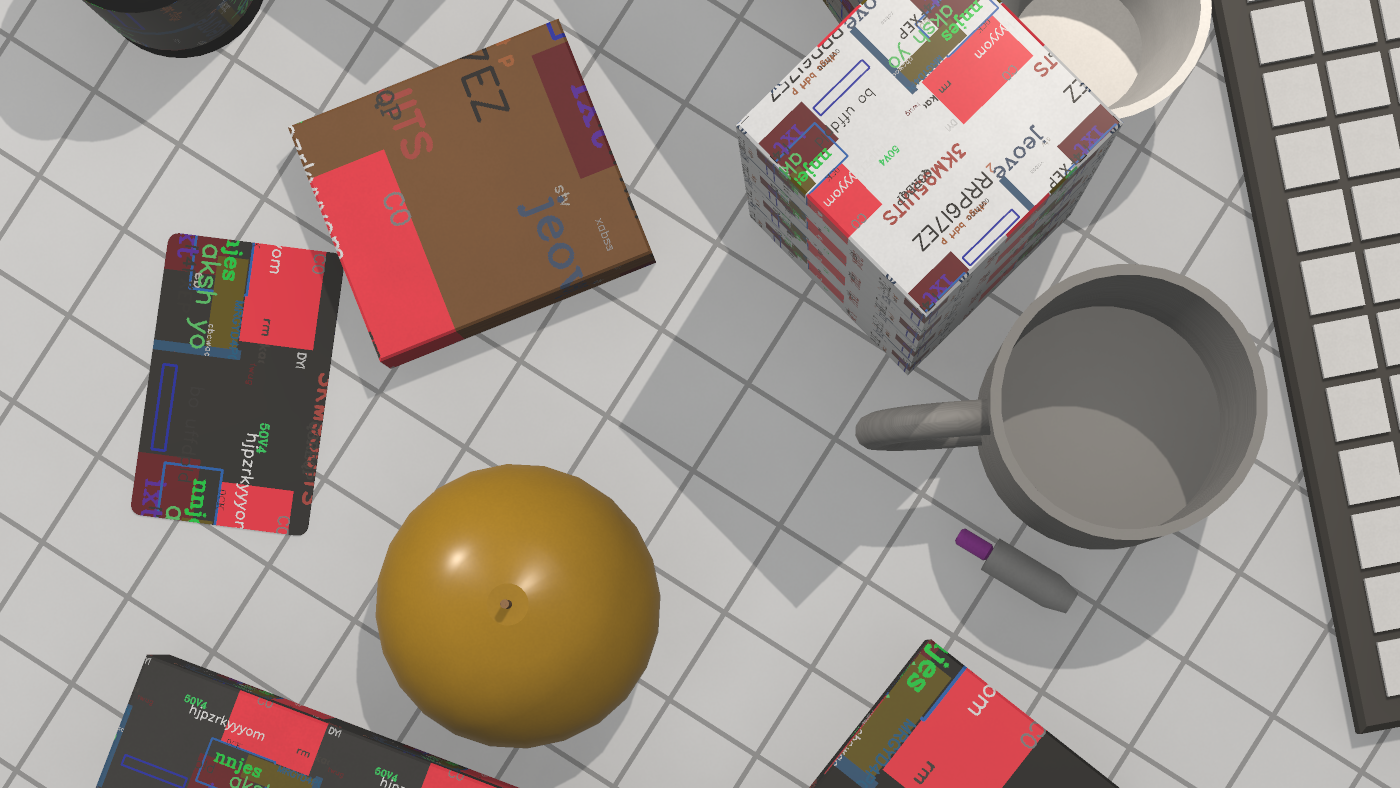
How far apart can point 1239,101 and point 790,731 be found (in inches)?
9.05

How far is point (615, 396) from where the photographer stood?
1119 millimetres

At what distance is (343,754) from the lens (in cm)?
107.6

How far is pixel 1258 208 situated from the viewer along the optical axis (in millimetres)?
1104

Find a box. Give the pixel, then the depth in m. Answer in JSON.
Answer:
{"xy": [920, 162], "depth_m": 0.924}

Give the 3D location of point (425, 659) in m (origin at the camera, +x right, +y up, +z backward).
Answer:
(-0.077, -0.075, -1.049)

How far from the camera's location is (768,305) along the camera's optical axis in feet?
3.674

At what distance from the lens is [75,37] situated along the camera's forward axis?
3.715ft

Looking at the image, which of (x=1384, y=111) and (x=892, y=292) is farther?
(x=1384, y=111)

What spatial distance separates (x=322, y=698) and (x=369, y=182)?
0.155 m

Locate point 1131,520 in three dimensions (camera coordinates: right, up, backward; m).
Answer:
(0.128, -0.038, -1.108)

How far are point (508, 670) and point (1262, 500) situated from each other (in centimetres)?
23.6

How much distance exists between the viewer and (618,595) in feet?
3.448

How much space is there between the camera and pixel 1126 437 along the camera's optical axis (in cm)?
111.0

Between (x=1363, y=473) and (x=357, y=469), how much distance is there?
0.299 meters

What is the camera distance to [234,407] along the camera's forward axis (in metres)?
1.122

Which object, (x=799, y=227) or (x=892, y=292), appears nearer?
(x=892, y=292)
